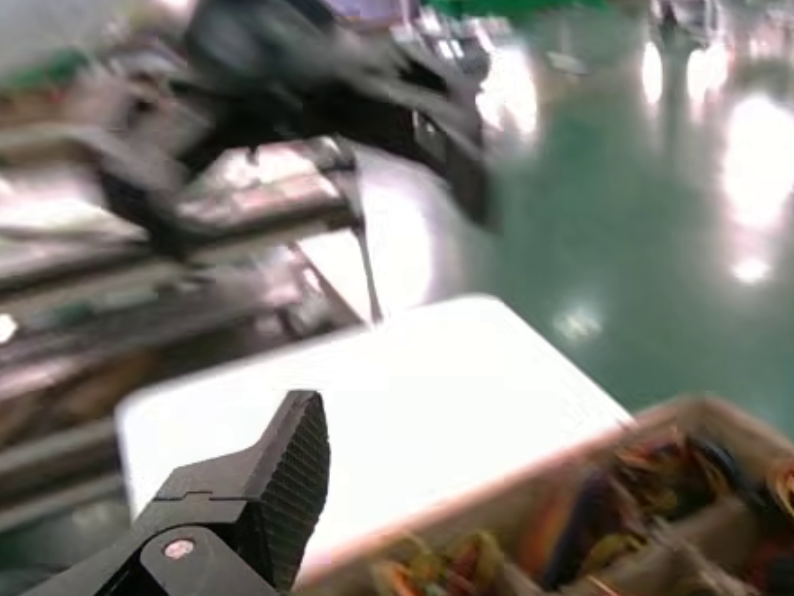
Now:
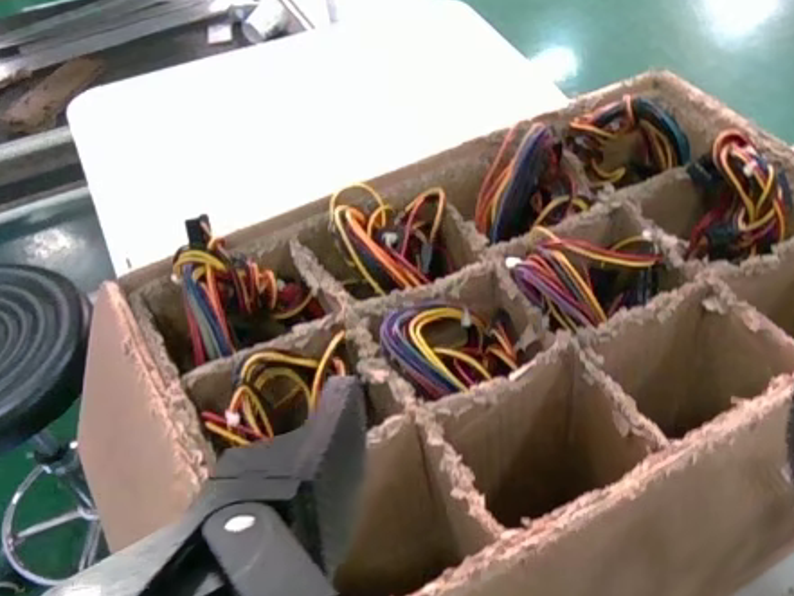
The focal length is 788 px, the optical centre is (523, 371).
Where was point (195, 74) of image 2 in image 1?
[242, 373]
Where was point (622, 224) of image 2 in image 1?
[683, 570]
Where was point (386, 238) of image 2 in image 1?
[429, 591]
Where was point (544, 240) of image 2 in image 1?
[600, 595]
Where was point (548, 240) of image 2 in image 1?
[604, 595]
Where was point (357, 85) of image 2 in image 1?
[396, 383]
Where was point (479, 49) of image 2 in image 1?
[513, 344]
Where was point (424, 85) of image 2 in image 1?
[460, 381]
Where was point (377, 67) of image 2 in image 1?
[415, 365]
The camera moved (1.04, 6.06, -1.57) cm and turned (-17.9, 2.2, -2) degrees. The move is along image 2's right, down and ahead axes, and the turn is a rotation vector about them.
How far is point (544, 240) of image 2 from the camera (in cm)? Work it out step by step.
Match in image 1: (600, 595)
Lens distortion: small
Without the rotation = (600, 595) rotated by (17.9, -2.2, 2) degrees = (564, 345)
Parallax in y = 345 − 240 = 105 px
Pixels from centre = 345 − 371 = -26 px
Depth = (focal length × move down − pixels from centre × move ahead) / parallax = (788 × 6.06 − (-26) × (-1.57)) / 105 = (4775.28 − 40.82) / 105 = 4734.46 / 105 = 45.1 cm
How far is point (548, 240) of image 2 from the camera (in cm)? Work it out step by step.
Match in image 1: (604, 595)
Lens distortion: small
Without the rotation = (604, 595) rotated by (17.9, -2.2, 2) degrees = (567, 345)
Parallax in y = 345 − 240 = 105 px
Pixels from centre = 345 − 371 = -26 px
Depth = (focal length × move down − pixels from centre × move ahead) / parallax = (788 × 6.06 − (-26) × (-1.57)) / 105 = (4775.28 − 40.82) / 105 = 4734.46 / 105 = 45.1 cm
